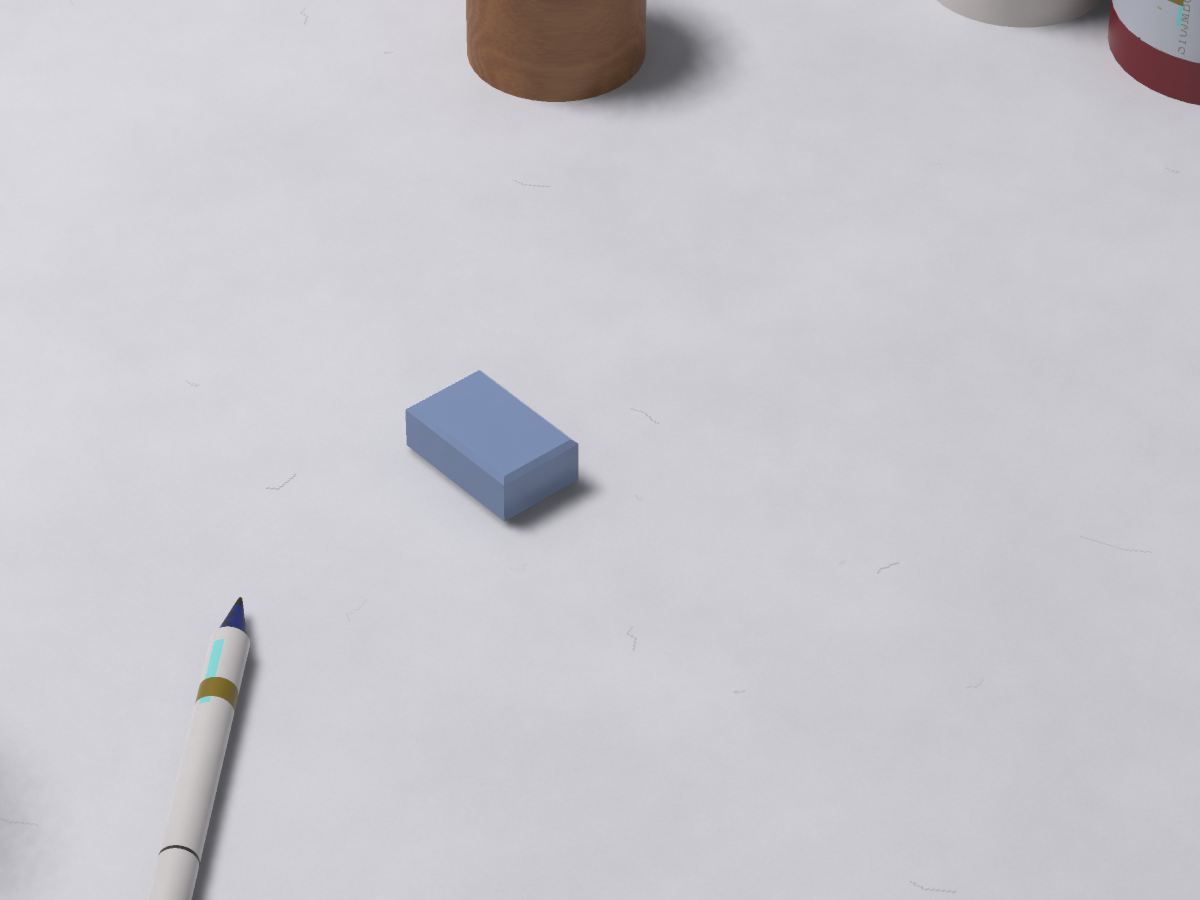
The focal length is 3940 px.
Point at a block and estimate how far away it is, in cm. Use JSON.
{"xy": [492, 445], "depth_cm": 103.4}
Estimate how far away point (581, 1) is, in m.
1.156
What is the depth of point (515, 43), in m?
1.168
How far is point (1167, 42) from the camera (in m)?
1.170
